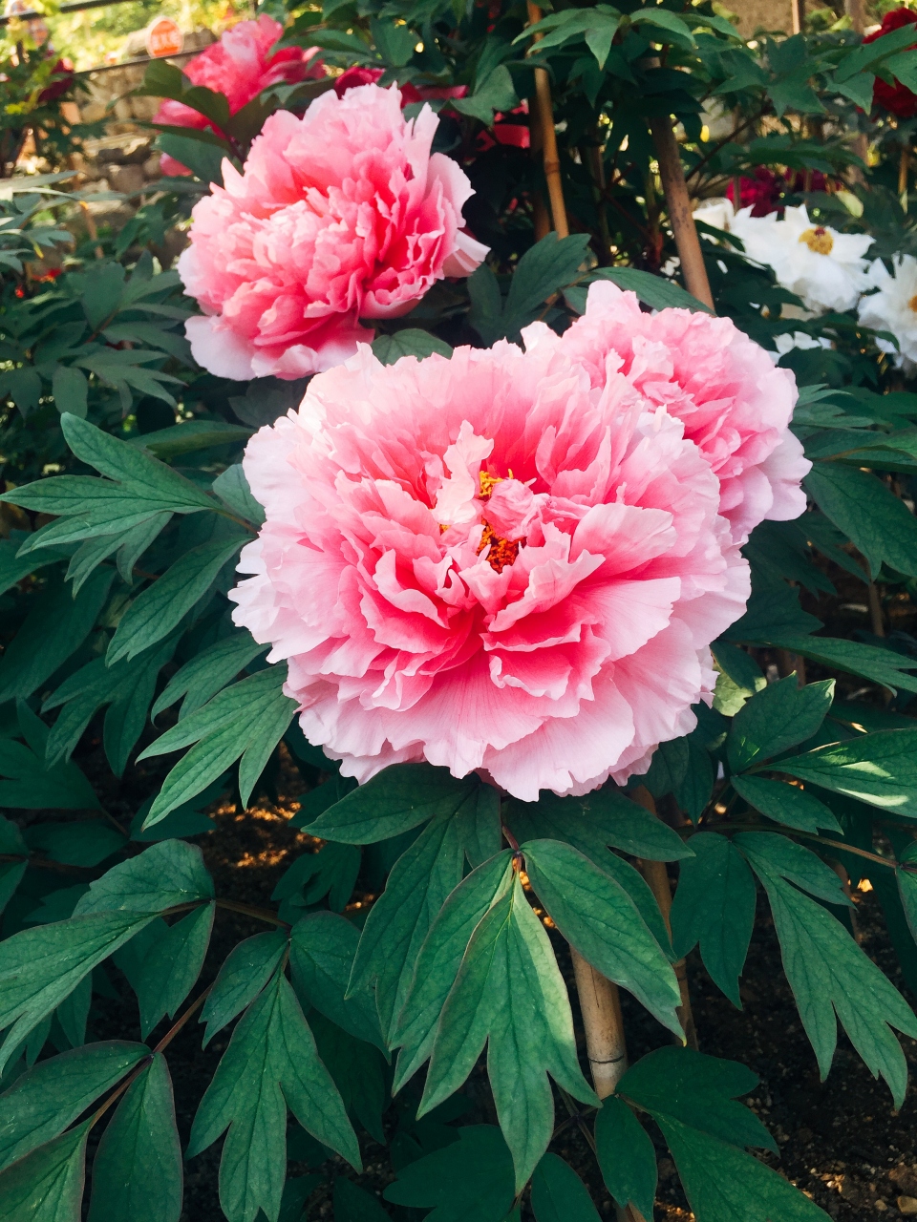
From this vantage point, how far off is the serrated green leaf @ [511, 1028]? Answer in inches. That's 22.6 in.
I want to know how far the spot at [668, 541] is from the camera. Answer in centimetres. 59.6 cm.
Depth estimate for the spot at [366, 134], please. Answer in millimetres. Looks like 808 mm.
